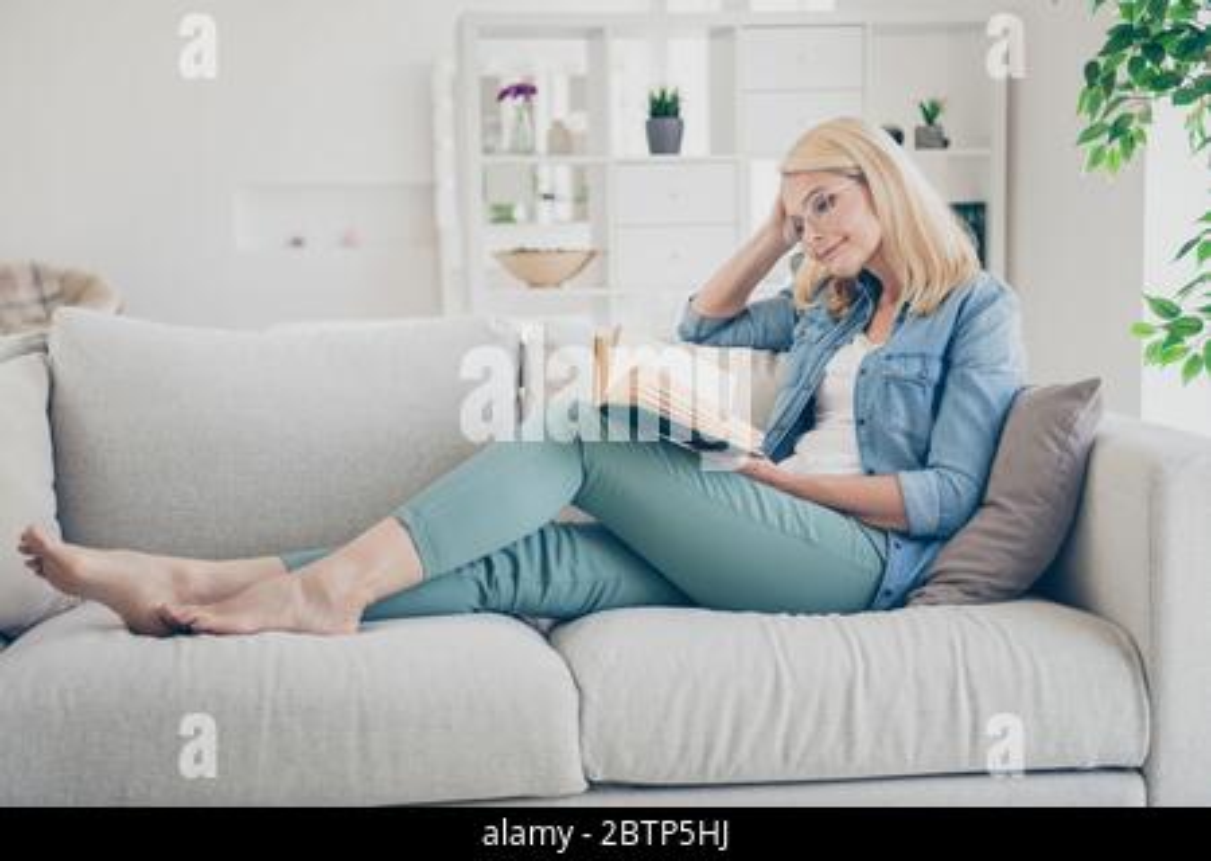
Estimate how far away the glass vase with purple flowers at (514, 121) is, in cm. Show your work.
Endpoints: (517, 80), (516, 154)
Real size ≈ 22.7 cm
Size in pixels = sqrt((517 - 516)^2 + (154 - 80)^2) = 74 px
Focal length ≈ 1650 px
Distance from the camera = focal length * real size / size in pixels = 1650 * 22.7 / 74 = 506.1 cm
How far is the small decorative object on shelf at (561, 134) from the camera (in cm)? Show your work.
Endpoints: (560, 118), (560, 154)
Real size ≈ 11.1 cm
Size in pixels = 154 - 118 = 36 px
Distance from the camera = focal length * real size / size in pixels = 1650 * 11.1 / 36 = 508.8 cm
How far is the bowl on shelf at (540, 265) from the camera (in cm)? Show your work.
Endpoints: (494, 256), (596, 257)
Real size ≈ 30.7 cm
Size in pixels = sqrt((596 - 494)^2 + (257 - 256)^2) = 102 px
Distance from the camera = focal length * real size / size in pixels = 1650 * 30.7 / 102 = 496.6 cm
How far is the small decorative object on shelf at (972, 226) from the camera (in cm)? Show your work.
Endpoints: (979, 201), (981, 265)
Real size ≈ 18.9 cm
Size in pixels = sqrt((981 - 979)^2 + (265 - 201)^2) = 64 px
Distance from the camera = focal length * real size / size in pixels = 1650 * 18.9 / 64 = 487.3 cm
